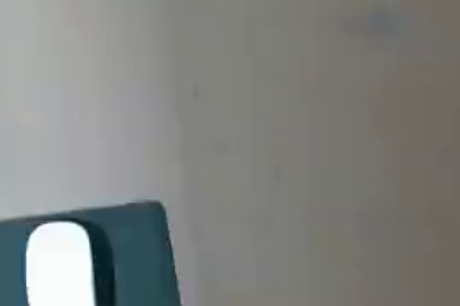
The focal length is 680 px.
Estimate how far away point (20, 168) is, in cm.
59.5
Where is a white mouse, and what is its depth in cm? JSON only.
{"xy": [58, 249], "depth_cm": 58.7}
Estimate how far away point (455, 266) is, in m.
0.592
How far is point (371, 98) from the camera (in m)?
0.574
